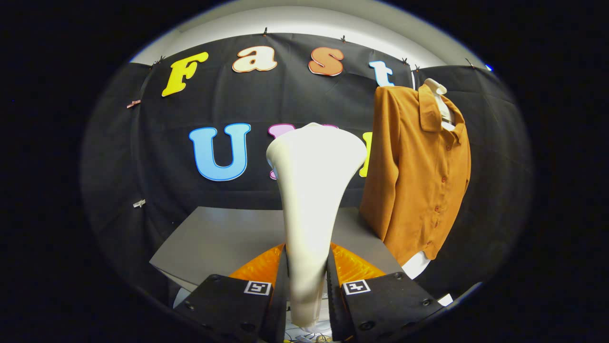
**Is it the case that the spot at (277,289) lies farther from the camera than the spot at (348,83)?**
No.

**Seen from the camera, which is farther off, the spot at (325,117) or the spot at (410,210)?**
The spot at (325,117).

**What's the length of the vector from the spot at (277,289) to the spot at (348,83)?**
~38.4 inches.

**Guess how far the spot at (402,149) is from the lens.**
~10.6 inches.

